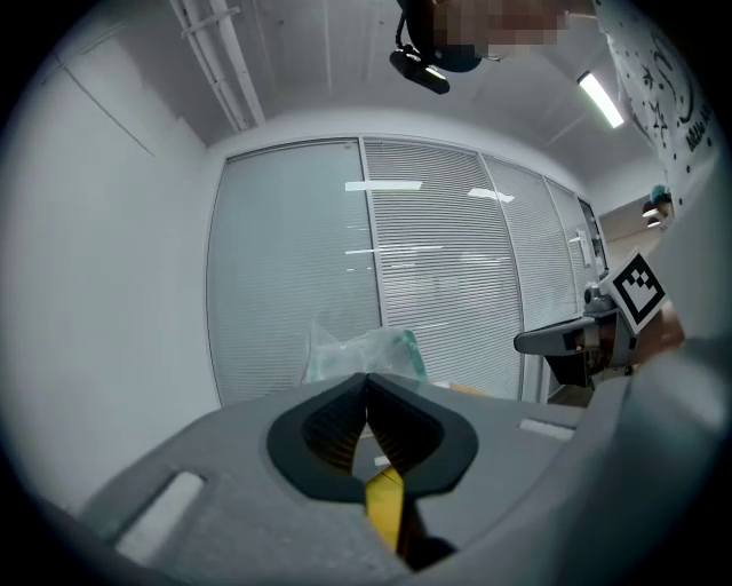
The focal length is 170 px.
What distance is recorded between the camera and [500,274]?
1.11m

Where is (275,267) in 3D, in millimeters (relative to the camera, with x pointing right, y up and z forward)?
(-542, 143, 945)

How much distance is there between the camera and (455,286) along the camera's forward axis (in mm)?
1054

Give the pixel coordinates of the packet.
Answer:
[364,351]

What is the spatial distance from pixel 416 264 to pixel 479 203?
2.698ft

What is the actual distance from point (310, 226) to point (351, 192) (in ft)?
1.16

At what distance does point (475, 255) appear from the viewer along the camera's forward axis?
1.10m

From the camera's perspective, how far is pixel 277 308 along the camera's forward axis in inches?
36.37

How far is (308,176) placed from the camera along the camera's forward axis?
102.4 centimetres

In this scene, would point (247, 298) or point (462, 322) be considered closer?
point (247, 298)

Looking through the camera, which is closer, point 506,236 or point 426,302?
point 426,302

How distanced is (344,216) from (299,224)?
28.7 centimetres

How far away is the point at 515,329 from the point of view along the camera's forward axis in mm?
1088

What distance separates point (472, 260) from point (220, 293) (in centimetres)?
168.6

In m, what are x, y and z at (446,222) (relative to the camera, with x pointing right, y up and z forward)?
(0.555, 0.480, 1.094)

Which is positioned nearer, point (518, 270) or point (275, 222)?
point (275, 222)

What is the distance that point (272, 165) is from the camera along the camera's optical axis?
1.01 m

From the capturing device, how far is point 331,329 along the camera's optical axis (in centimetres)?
94.6
